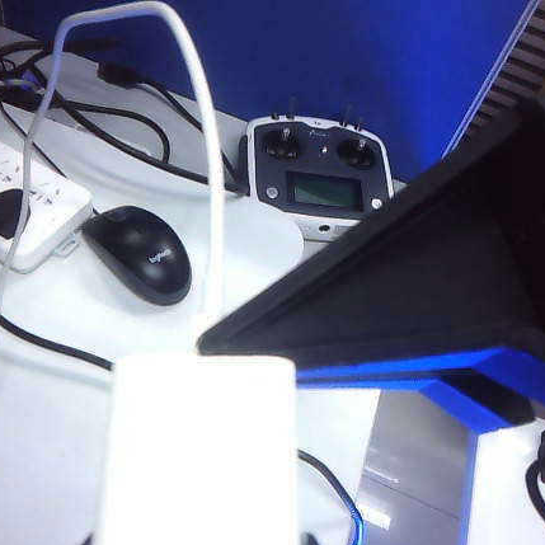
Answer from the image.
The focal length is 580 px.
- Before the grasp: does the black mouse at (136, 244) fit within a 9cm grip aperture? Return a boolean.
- True
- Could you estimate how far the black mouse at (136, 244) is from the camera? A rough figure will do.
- 47cm.
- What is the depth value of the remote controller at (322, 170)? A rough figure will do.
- 64cm.
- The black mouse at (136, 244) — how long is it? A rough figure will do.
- 10cm.
